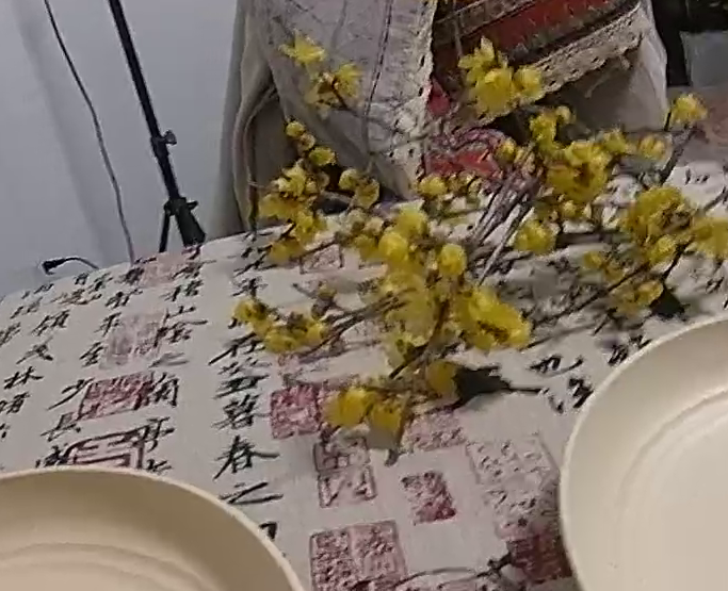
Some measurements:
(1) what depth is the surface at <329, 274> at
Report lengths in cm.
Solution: 40.5 centimeters
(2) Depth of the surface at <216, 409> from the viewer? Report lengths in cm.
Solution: 30.5 centimeters
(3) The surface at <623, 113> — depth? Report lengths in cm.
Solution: 102.8 centimeters
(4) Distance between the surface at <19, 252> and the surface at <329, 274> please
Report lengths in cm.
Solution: 111.9 centimeters
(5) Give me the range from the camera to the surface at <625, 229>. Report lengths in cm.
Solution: 32.0 centimeters
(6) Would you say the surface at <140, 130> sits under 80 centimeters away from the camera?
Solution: no
